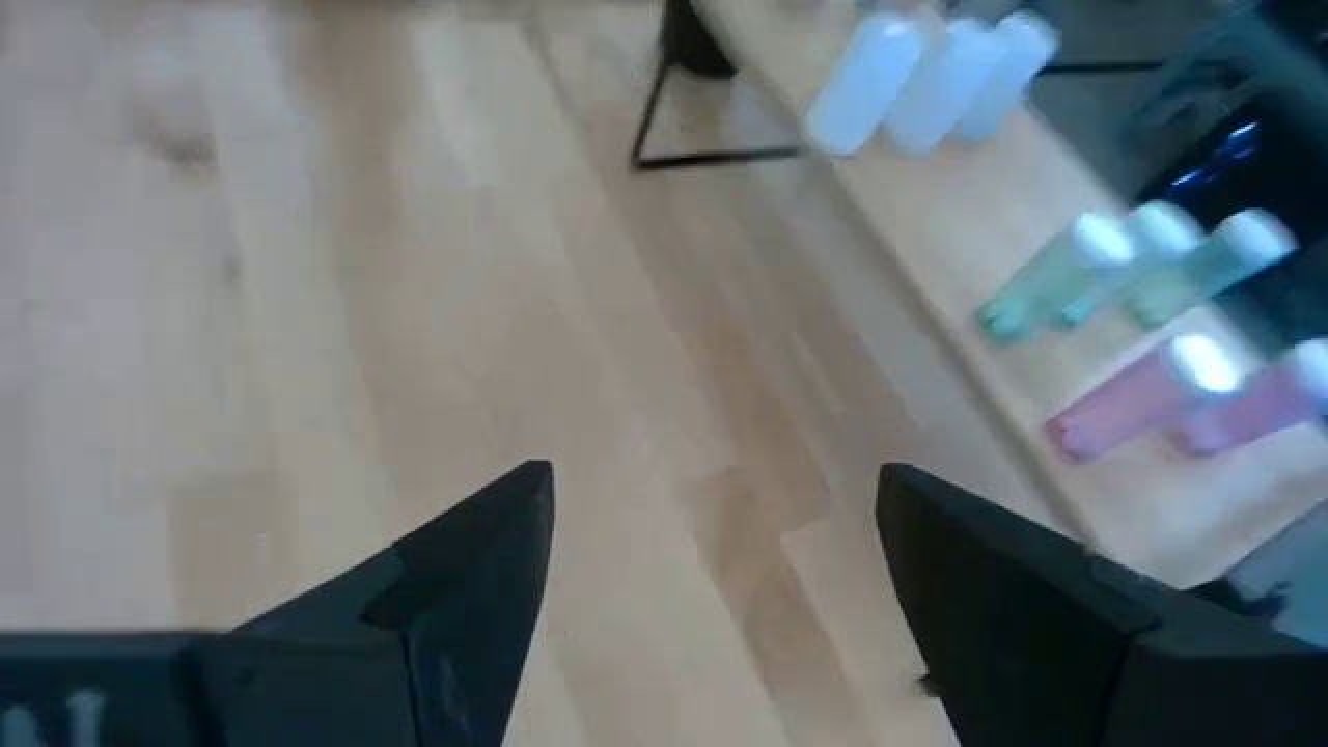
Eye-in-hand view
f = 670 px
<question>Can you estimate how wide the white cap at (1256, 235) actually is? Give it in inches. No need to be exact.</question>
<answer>That'd be about 1 inch.</answer>
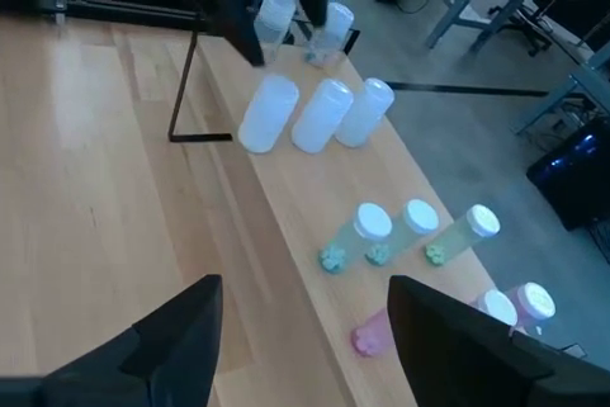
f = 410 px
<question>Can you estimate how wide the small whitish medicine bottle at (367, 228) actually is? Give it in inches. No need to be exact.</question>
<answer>That'd be about 1 inch.</answer>
